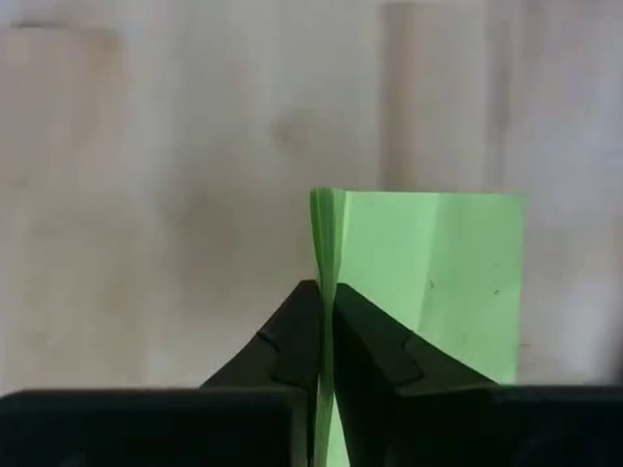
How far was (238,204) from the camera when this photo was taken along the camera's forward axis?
146 mm

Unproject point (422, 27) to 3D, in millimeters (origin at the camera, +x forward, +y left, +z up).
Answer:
(152, -39, 73)

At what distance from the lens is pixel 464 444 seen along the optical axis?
0.132 feet

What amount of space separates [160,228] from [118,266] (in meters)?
0.019

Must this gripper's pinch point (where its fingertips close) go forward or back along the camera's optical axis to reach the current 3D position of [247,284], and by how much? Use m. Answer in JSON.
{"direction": "forward", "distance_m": 0.040}

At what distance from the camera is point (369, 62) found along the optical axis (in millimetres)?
150

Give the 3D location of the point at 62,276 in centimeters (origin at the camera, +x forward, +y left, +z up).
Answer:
(13.8, 8.4, -1.5)

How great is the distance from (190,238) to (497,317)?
121 mm

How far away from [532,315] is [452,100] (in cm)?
9.1

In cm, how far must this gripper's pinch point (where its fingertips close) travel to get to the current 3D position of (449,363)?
4.7

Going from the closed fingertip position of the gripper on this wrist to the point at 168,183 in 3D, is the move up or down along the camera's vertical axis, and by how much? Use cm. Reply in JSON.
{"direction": "up", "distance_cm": 3.5}

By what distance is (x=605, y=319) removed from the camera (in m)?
0.180

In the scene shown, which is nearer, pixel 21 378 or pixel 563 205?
pixel 21 378

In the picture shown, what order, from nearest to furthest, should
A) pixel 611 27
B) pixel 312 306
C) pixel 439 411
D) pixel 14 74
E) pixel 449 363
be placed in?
1. pixel 439 411
2. pixel 449 363
3. pixel 312 306
4. pixel 14 74
5. pixel 611 27

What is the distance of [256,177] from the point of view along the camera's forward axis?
0.147 meters

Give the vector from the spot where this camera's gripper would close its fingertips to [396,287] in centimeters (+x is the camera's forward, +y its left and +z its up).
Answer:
(3.9, -2.4, -0.1)

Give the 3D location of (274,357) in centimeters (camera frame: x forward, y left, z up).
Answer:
(6.7, 0.6, -2.0)

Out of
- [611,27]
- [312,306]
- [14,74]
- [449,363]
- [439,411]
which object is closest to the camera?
[439,411]

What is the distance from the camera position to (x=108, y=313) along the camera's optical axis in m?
0.142

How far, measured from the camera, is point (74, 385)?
0.467ft

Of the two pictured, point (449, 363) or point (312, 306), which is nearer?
point (449, 363)

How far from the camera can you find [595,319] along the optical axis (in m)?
0.179

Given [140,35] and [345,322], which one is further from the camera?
[140,35]

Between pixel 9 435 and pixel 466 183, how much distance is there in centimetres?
15.6

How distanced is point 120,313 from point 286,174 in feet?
0.246

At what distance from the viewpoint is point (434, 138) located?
157mm

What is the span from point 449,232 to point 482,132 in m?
0.040
